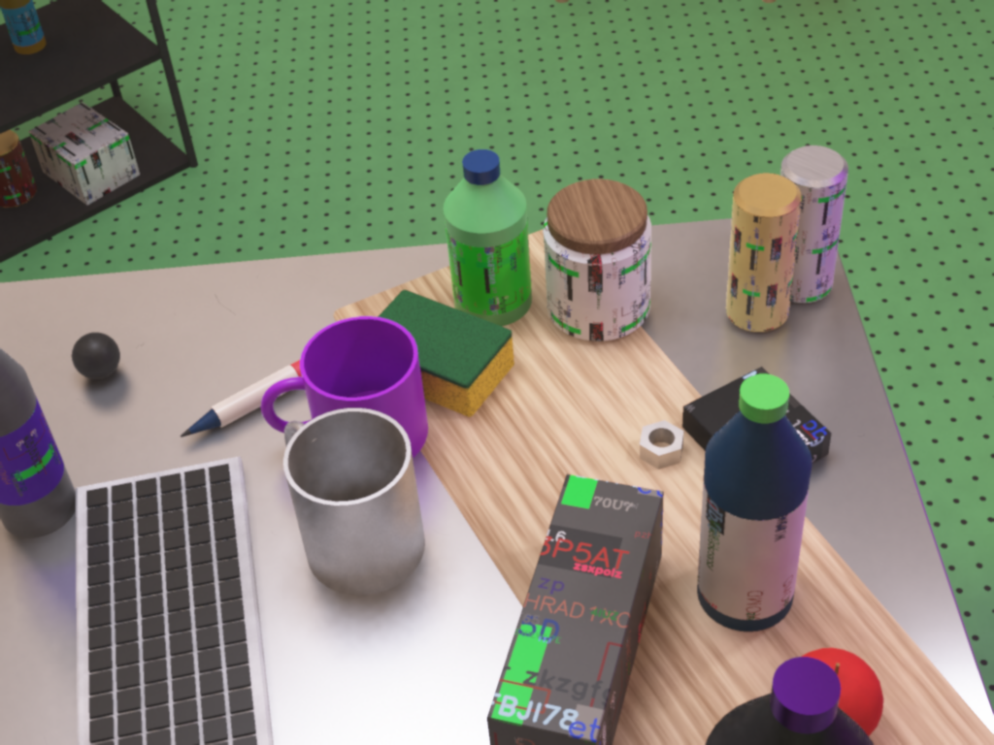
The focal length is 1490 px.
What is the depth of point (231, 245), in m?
2.342
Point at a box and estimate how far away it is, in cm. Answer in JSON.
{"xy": [580, 618], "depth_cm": 97.6}
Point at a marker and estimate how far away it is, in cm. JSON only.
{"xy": [241, 402], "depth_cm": 121.3}
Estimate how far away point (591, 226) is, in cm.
119.1
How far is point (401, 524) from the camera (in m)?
1.059
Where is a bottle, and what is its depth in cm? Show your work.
Pixel: (753, 511)
Edge pixels: (702, 499), (806, 506)
Size in pixels = sqrt((806 - 702)**2 + (506 - 499)**2) = 104 px
Real size ~ 6.7 cm
Depth = focal length * real size / size in pixels = 1490 * 6.7 / 104 = 96.0 cm
